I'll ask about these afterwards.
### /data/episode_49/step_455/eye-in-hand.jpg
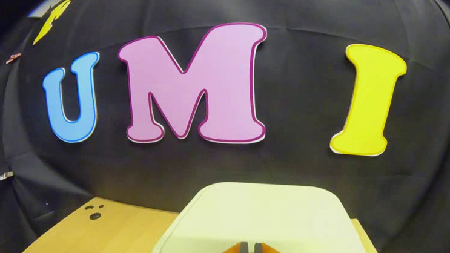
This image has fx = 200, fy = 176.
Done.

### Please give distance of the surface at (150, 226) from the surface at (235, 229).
Approximately 48.9 centimetres.

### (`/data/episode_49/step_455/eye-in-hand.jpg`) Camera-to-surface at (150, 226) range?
Approximately 52.3 centimetres.

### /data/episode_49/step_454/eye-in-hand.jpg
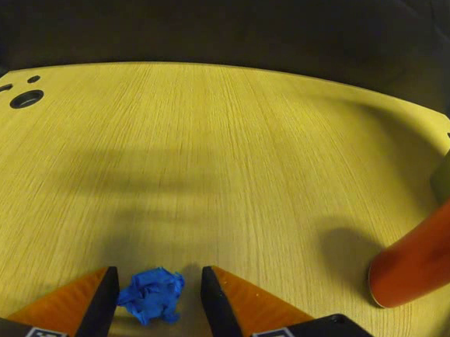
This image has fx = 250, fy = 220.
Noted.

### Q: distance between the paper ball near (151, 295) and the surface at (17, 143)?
Approximately 23.3 centimetres.

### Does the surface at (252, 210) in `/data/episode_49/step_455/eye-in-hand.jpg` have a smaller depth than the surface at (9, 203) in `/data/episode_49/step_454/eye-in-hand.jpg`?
No.

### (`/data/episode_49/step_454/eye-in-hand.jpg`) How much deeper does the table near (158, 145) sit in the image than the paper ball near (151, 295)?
Approximately 11.3 centimetres.

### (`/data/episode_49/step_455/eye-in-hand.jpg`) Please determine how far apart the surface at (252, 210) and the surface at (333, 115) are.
Approximately 28.6 centimetres.

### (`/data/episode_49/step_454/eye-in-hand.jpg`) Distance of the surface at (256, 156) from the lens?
Approximately 25.1 centimetres.

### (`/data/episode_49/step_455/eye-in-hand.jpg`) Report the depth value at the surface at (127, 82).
Approximately 43.5 centimetres.

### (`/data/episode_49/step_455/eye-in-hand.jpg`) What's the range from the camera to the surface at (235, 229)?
Approximately 18.0 centimetres.

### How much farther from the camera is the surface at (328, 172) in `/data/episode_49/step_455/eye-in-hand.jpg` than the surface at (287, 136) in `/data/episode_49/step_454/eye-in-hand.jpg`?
11.5 centimetres.

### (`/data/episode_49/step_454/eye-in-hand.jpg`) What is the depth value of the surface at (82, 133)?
Approximately 23.1 centimetres.

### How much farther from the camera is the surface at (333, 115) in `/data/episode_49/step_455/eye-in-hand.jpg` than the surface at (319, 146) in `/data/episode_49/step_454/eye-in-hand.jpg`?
7.9 centimetres.

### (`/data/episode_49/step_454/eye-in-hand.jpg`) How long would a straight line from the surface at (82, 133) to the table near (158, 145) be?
Approximately 8.7 centimetres.

